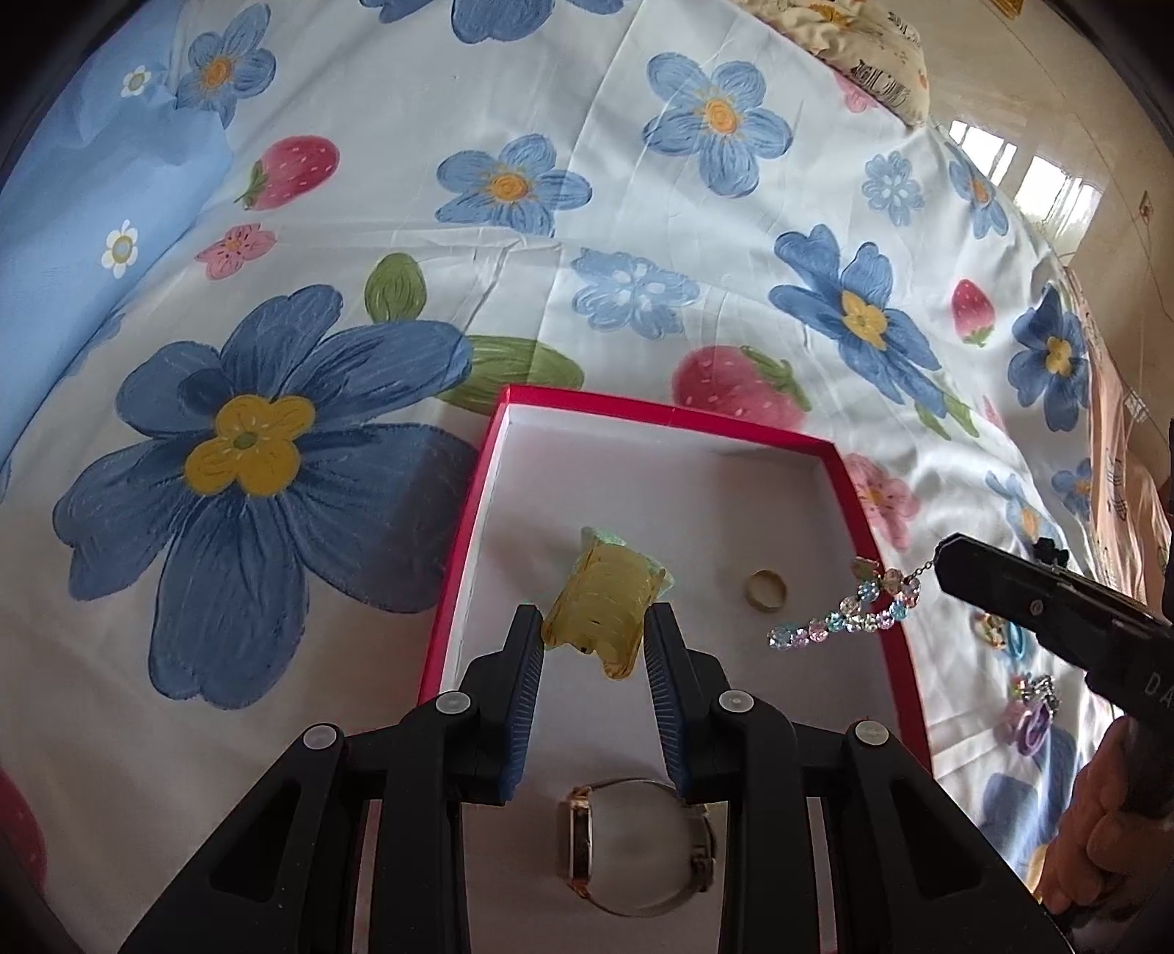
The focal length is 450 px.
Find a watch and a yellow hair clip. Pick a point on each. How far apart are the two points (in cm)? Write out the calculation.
Watch: pixel (638, 843), depth: about 13.5 cm
Yellow hair clip: pixel (599, 621), depth: about 12.1 cm
Difference in the image plane: about 9.7 cm
Depth difference = 13.5 - 12.1 = 1.4 cm
Straight-line distance = sqrt(difference in the image plane^2 + depth difference^2) = sqrt(9.7^2 + 1.4^2) = 9.8 cm
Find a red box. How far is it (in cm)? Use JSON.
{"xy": [469, 514], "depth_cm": 19.0}
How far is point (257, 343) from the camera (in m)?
0.23
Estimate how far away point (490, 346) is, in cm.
28.3
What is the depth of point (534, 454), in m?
0.25
